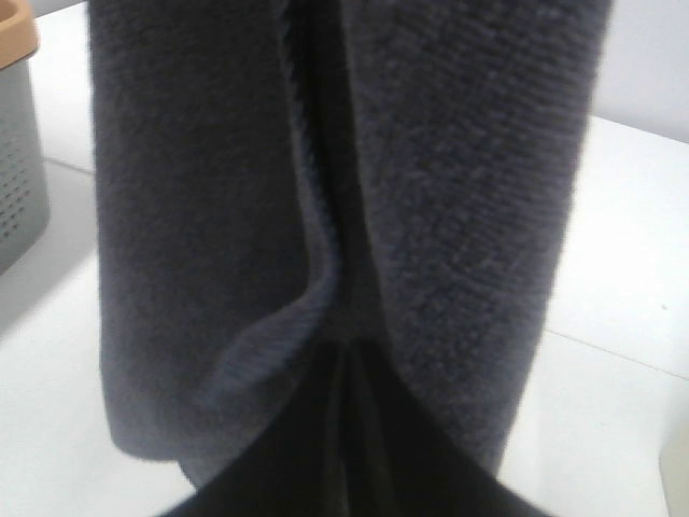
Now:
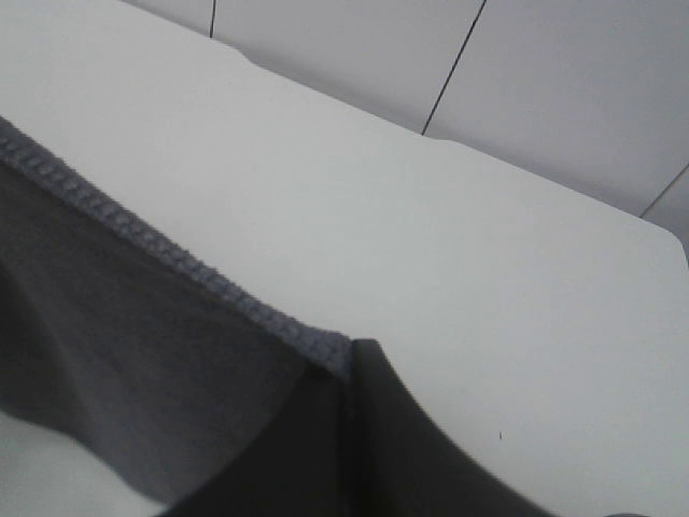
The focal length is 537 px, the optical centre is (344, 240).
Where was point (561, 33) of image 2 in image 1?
out of view
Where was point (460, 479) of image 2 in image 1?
on the gripper
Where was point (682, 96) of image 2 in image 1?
out of view
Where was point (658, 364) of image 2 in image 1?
out of view
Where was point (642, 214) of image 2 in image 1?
out of view
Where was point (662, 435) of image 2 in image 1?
out of view
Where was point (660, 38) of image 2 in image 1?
out of view
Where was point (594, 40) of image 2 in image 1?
out of view
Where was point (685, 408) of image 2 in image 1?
out of view
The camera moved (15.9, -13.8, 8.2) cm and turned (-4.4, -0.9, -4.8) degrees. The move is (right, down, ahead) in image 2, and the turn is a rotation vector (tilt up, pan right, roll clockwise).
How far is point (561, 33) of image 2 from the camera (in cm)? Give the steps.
Same point in image 1: out of view, so can't triangulate
Depth by eye ≈ 60.9 cm
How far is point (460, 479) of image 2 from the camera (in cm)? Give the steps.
Same point in image 1: it moves with the camera, so can't triangulate
Depth by eye ≈ 6.8 cm
